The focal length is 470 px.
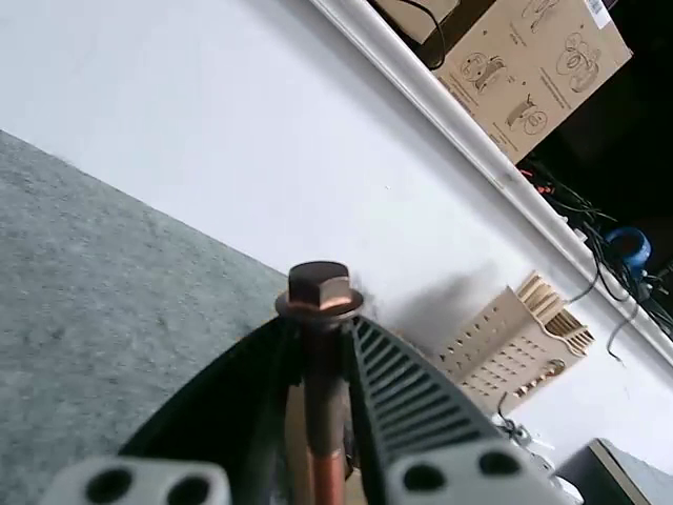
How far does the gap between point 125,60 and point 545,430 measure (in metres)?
0.885

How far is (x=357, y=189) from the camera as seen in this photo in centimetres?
51.7

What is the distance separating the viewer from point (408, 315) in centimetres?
64.9

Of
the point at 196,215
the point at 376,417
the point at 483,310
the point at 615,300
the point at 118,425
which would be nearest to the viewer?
the point at 376,417

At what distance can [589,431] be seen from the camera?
932 mm

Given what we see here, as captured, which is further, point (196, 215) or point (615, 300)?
point (615, 300)

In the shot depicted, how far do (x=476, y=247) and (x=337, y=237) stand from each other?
198 mm

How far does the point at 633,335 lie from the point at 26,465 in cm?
88.1

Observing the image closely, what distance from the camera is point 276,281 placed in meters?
0.538

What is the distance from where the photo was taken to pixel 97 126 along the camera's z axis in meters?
0.403

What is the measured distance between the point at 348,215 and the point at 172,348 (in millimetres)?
262

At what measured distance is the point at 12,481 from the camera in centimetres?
19.4

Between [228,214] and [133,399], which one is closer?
[133,399]

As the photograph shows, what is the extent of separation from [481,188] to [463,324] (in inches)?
8.63

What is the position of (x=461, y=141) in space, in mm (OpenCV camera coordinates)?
(137, -121, 519)

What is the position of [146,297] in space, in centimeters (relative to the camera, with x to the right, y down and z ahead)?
(-14.0, 3.3, 35.2)

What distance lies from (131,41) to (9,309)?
0.759ft

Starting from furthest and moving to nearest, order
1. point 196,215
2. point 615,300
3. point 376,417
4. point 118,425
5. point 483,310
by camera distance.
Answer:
point 615,300
point 483,310
point 196,215
point 118,425
point 376,417

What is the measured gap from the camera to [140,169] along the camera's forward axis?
1.423 ft

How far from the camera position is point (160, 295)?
0.366 metres

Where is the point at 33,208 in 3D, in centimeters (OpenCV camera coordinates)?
(-21.5, -3.1, 33.8)

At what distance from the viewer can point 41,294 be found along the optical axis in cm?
28.4

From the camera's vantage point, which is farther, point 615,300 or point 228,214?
point 615,300
